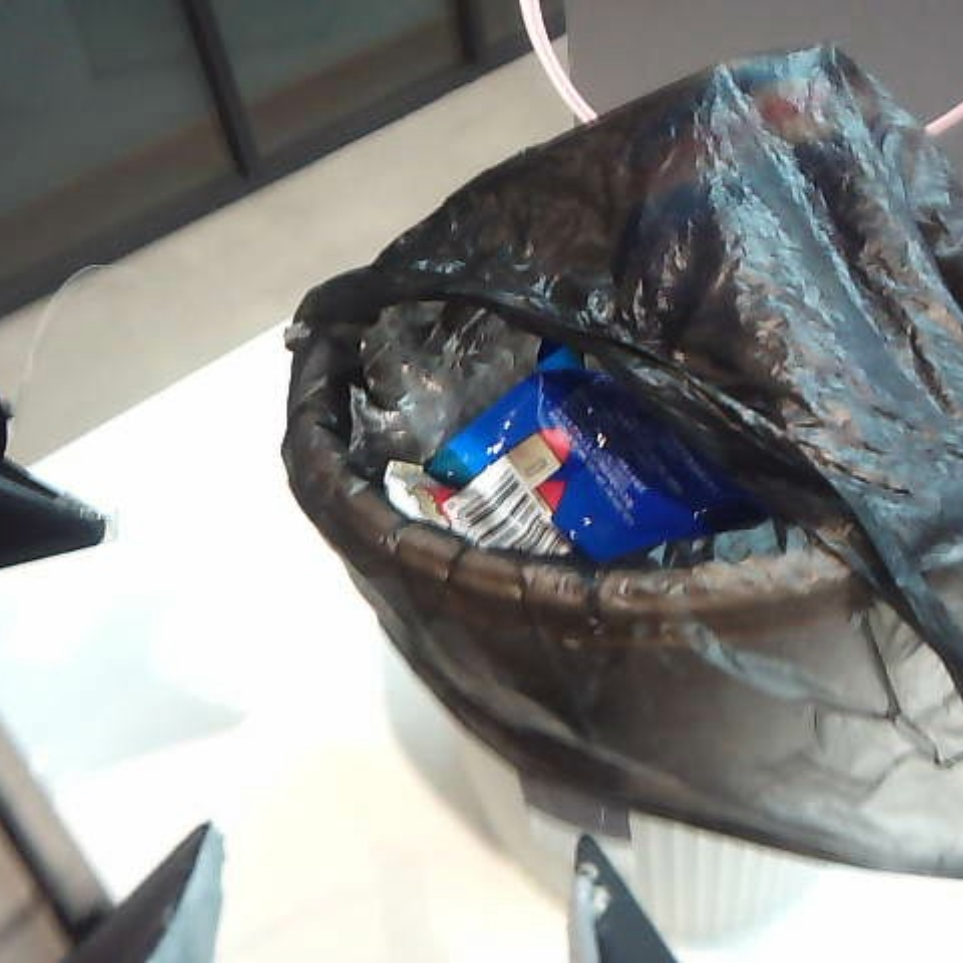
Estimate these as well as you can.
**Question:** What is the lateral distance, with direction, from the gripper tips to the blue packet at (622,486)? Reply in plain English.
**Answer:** To line the gripper up with the blue packet at (622,486), it needs to move 0.050m right.

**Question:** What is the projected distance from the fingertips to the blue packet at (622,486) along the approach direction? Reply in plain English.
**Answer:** Counting only the direction the gripper points, the blue packet at (622,486) is ahead of the jaw tips by 0.175m.

